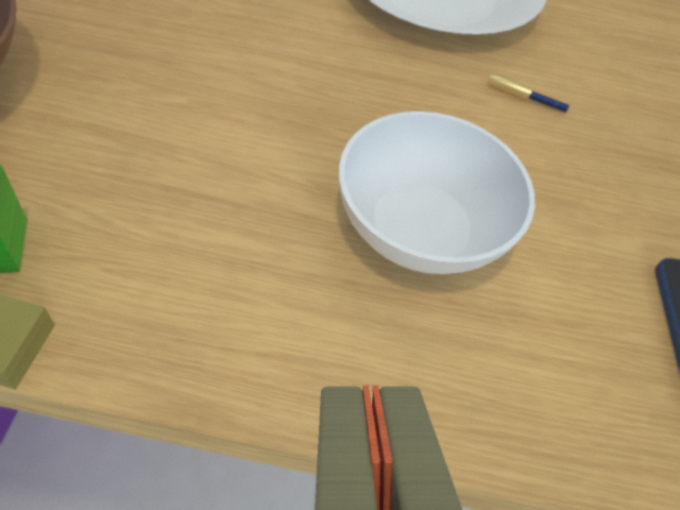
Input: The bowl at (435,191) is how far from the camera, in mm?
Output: 392 millimetres.
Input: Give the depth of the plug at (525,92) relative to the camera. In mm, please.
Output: 455 millimetres.
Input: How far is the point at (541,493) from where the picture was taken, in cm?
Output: 29.4 centimetres.
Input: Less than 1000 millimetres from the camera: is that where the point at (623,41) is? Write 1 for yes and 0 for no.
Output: 1
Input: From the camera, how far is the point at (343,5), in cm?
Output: 50.4 centimetres.
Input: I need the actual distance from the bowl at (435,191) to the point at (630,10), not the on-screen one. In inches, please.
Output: 12.5 inches.
